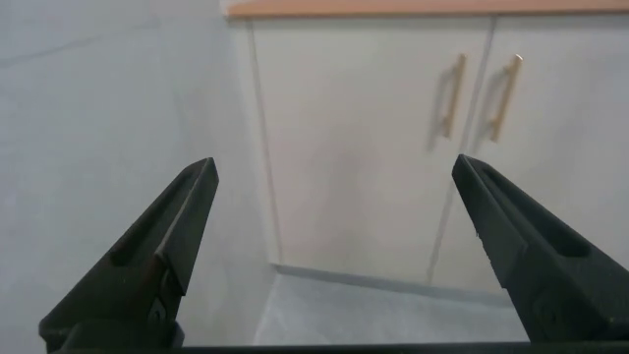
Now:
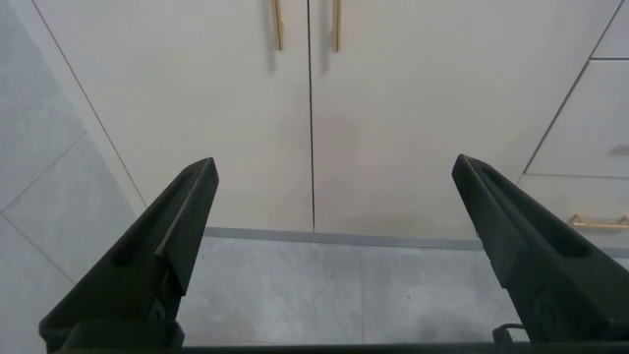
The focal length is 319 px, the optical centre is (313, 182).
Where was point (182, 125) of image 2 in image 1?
[340, 185]
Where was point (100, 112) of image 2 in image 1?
[275, 171]
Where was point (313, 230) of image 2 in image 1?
[429, 284]
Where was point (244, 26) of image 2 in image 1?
[418, 116]
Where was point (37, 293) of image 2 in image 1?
[221, 318]
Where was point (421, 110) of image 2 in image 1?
[549, 186]
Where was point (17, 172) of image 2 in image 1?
[227, 217]
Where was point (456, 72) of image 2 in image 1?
[586, 158]
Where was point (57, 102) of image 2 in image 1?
[249, 162]
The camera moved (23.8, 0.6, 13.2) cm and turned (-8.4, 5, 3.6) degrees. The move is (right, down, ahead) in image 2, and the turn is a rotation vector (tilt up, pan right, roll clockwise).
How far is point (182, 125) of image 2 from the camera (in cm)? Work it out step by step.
In image 1: (340, 185)
Lens distortion: small
Without the rotation = (340, 185) rotated by (8.4, -5, -3.6) degrees = (311, 137)
Disparity in x = 311 - 182 = 129 px
Pixels from centre = 311 - 313 = -2 px
Depth = (focal length * move right - pixels from centre * move ahead) / disparity = (319 * 23.8 - (-2) * 13.2) / 129 = (7592.2 - (-26.4)) / 129 = 7618.6 / 129 = 59.1 cm
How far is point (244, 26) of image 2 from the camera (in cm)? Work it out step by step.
In image 1: (418, 116)
Lens distortion: small
Without the rotation = (418, 116) rotated by (8.4, -5, -3.6) degrees = (386, 62)
Disparity in x = 386 - 244 = 142 px
Pixels from centre = 386 - 313 = 73 px
Depth = (focal length * move right - pixels from centre * move ahead) / disparity = (319 * 23.8 - 73 * 13.2) / 142 = (7592.2 - 963.6) / 142 = 6628.6 / 142 = 46.7 cm
